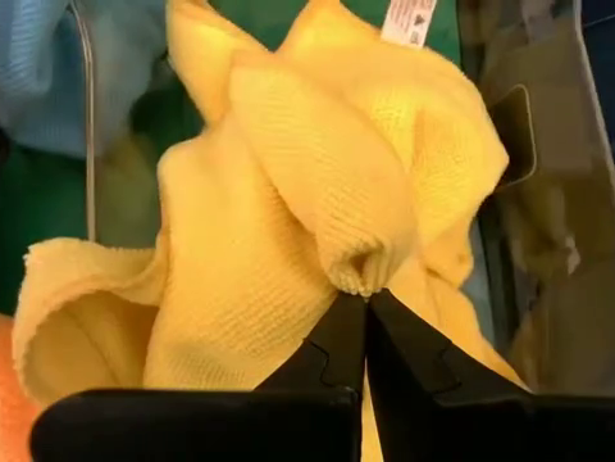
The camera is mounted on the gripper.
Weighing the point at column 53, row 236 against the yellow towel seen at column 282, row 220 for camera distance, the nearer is the yellow towel seen at column 282, row 220.
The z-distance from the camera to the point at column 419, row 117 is 0.137 m.
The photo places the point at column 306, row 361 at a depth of 0.066 m.
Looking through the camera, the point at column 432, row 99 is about 0.139 m away.
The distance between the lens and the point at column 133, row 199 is 0.208 m.
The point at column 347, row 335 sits 0.076 m from the camera.
